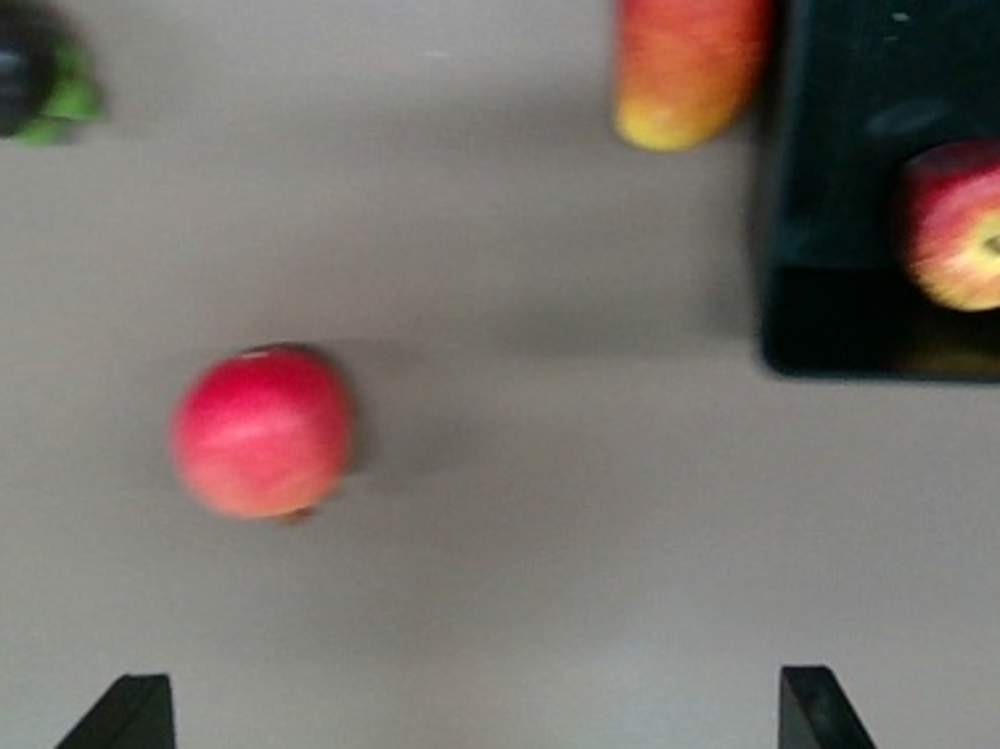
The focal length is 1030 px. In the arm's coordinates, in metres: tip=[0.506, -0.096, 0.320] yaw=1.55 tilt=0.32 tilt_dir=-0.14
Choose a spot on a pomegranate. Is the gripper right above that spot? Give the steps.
Pomegranate: at (265, 430)
Spot straight below the gripper: (550, 156)
Gap right in the image: about -0.127 m
Gap up in the image: about -0.108 m
Image right, in the arm's axes = (cos(yaw), sin(yaw)) = (cos(1.55), sin(1.55)) = (0.021, 1.000)
Image up, in the arm's axes = (-sin(yaw), cos(yaw)) = (-1.000, 0.021)
Move = gap right * image right + gap up * image up = -0.127 * (0.021, 1.000) + (-0.108) * (-1.000, 0.021) = (0.105, -0.129) m
New position = tip + move = (0.506, -0.096) + (0.105, -0.129) = (0.611, -0.225) m
Length of the move = sqrt(0.105^2 + (-0.129)^2) = 0.166 m
Lined up (within 0.02 m)? 0.166 >= 0.02, so no
